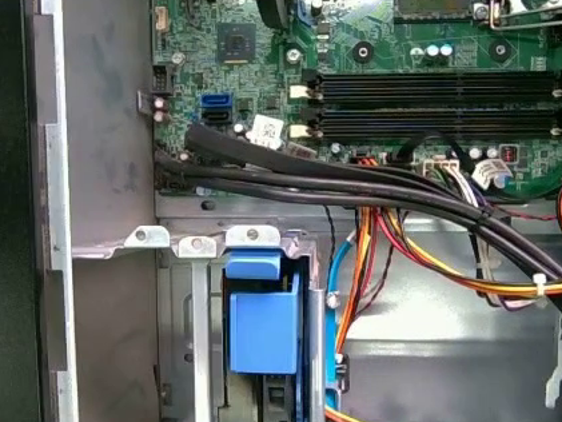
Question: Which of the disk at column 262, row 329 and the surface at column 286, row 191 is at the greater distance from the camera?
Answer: the surface at column 286, row 191

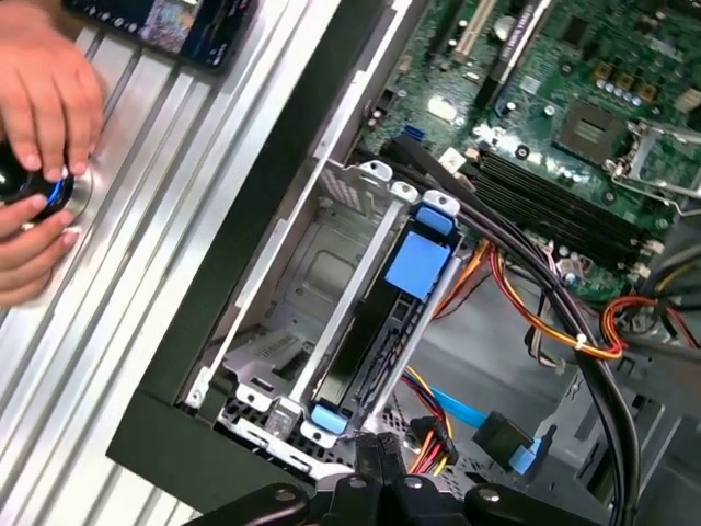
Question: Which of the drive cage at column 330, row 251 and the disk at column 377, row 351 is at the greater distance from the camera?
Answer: the drive cage

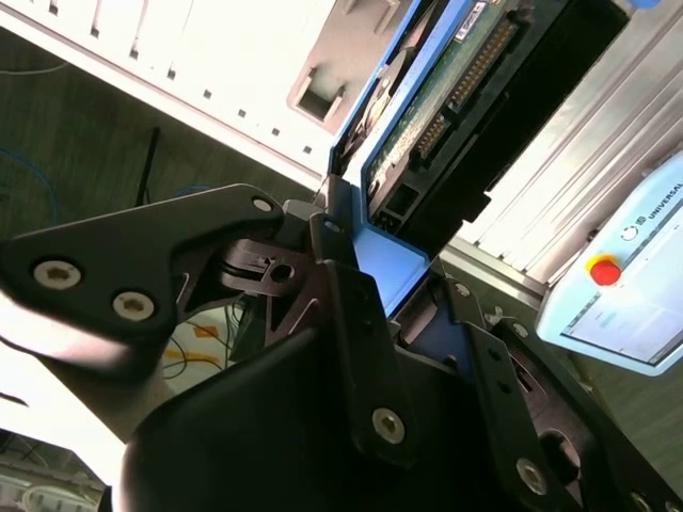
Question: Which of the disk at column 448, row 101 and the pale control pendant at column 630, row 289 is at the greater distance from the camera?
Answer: the pale control pendant

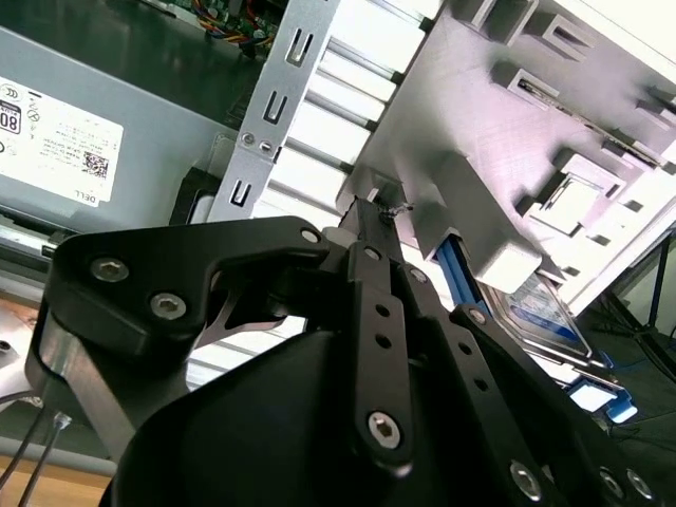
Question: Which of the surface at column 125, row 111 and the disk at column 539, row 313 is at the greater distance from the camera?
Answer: the disk at column 539, row 313

